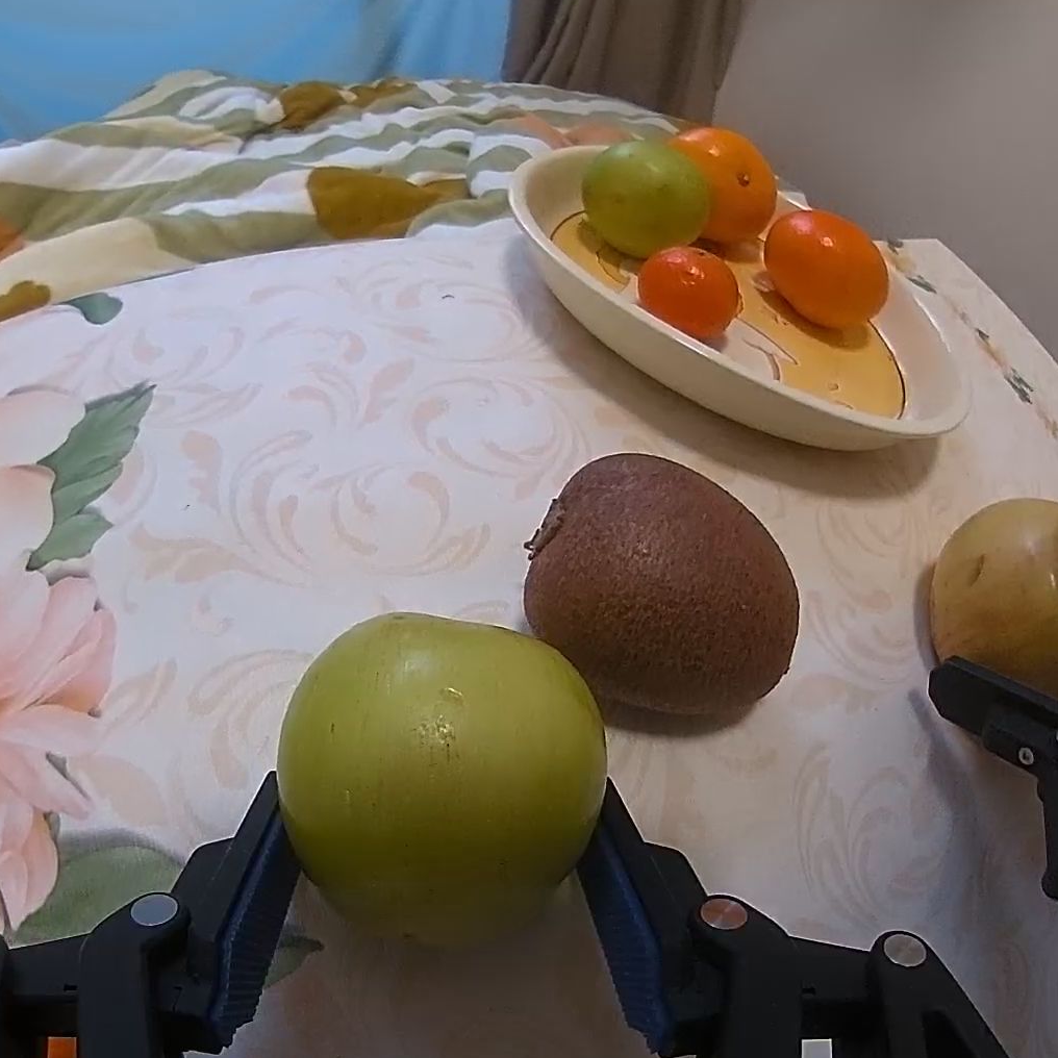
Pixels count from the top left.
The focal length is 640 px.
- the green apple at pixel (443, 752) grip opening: 49 millimetres
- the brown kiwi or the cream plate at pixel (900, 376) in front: the brown kiwi
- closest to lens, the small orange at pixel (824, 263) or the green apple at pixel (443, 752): the green apple
